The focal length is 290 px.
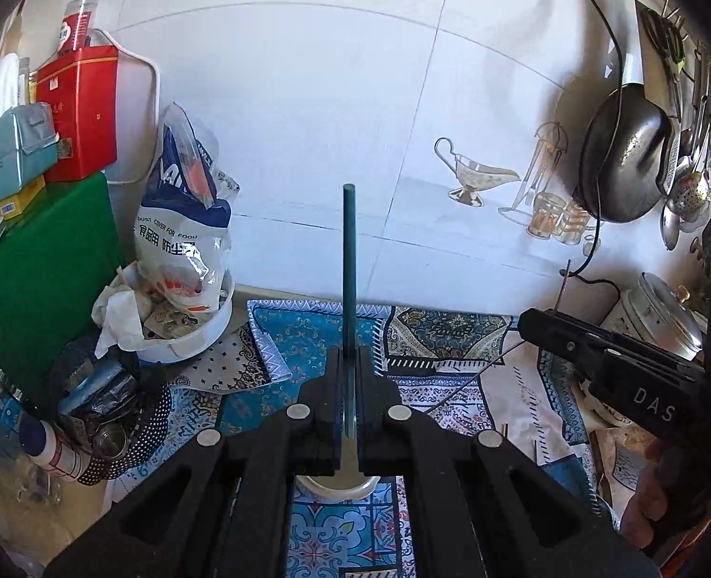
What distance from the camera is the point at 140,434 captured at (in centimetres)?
23.8

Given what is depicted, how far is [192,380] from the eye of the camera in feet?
1.035

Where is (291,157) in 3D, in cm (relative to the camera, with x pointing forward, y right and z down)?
(33.0, -8.0, -16.4)

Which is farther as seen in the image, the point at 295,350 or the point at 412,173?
the point at 295,350

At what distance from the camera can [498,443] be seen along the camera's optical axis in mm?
65

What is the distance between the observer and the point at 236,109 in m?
0.284

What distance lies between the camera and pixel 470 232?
395 millimetres

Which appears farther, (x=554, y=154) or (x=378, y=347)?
(x=378, y=347)

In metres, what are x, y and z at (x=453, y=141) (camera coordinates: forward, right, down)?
(0.313, 0.123, -0.182)

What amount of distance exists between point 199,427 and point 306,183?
348 mm

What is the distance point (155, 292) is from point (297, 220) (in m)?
0.242

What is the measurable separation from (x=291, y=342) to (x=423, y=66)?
43.0cm

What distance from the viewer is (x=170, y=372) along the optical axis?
0.303 metres

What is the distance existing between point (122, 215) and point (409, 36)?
49.4 cm

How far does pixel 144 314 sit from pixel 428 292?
1.429 ft

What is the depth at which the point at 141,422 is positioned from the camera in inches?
9.82

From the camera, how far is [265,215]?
381 mm

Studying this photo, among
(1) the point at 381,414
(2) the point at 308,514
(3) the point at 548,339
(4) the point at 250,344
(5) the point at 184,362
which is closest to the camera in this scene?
(1) the point at 381,414

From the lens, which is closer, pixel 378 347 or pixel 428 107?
pixel 428 107

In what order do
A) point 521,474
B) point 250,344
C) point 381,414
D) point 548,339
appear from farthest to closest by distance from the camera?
point 250,344, point 548,339, point 381,414, point 521,474

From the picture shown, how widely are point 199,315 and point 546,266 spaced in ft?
1.786

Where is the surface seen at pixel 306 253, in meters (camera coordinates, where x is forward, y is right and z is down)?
(0.421, -0.072, -0.053)

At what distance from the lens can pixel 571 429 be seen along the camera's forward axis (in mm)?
377
